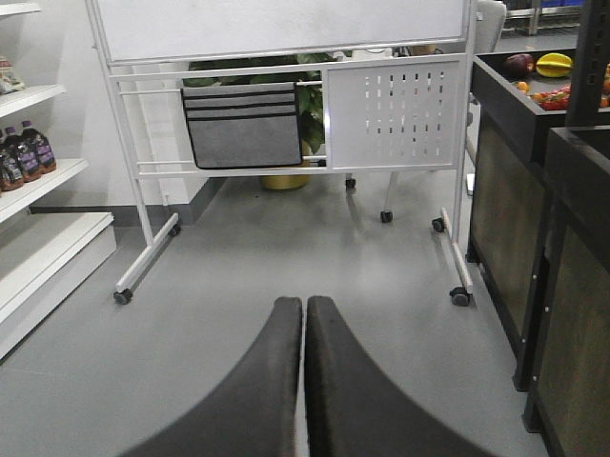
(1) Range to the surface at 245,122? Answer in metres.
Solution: 1.66
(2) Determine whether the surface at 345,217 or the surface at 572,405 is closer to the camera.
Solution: surface at 572,405
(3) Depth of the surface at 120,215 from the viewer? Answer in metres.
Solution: 2.34
